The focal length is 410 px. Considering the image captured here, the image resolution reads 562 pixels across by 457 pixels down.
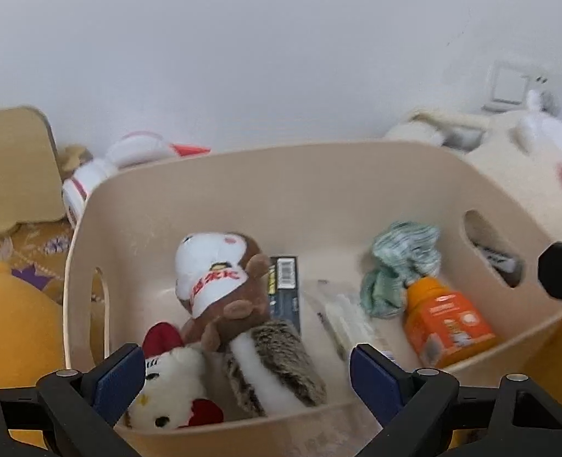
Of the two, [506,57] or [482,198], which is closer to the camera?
[482,198]

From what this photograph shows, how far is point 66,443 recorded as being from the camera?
6.5 cm

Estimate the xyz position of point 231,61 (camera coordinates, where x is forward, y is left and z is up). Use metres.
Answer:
(0.418, 0.052, 0.182)

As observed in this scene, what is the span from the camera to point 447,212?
1.109ft

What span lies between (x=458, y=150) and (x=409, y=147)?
0.18 metres

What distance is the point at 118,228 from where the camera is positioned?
28.1 centimetres

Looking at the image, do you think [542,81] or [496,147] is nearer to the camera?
[496,147]

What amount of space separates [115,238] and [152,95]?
20.6cm

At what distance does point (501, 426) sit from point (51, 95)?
46.4cm

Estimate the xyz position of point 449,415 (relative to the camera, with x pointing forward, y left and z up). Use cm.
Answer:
(8.5, -4.1, -4.3)

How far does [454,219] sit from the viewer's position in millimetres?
333

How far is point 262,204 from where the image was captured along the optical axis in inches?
12.81

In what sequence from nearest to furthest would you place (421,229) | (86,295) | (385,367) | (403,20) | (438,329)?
1. (385,367)
2. (86,295)
3. (438,329)
4. (421,229)
5. (403,20)

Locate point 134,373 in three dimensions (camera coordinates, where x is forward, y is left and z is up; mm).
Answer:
(123, 48, -47)

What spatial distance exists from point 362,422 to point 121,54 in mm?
398

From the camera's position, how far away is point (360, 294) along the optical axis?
0.34 meters

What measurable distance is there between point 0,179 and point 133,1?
9.08 inches

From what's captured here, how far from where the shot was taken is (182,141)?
0.46 metres

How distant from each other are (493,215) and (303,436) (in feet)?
0.76

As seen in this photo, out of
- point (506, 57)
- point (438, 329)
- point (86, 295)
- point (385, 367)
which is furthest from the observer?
point (506, 57)

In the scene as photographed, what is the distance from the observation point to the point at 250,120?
465mm

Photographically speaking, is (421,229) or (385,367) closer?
(385,367)

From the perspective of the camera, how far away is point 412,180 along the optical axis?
0.34 metres
